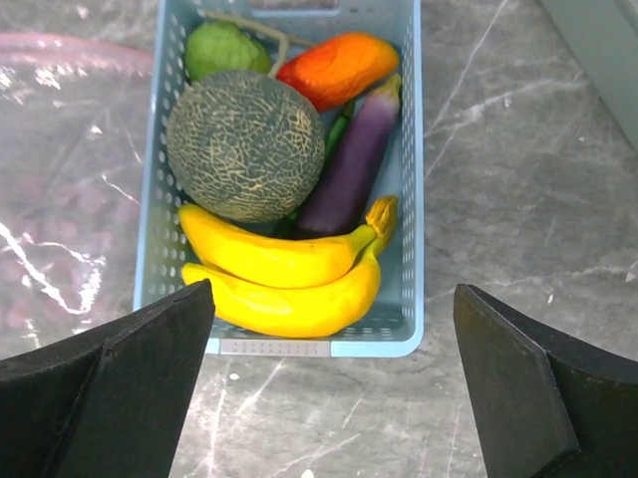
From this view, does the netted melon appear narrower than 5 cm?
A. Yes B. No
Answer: B. No
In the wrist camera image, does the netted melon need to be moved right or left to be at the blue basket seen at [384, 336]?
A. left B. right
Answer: B. right
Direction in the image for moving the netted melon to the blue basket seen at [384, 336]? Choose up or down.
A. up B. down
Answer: B. down
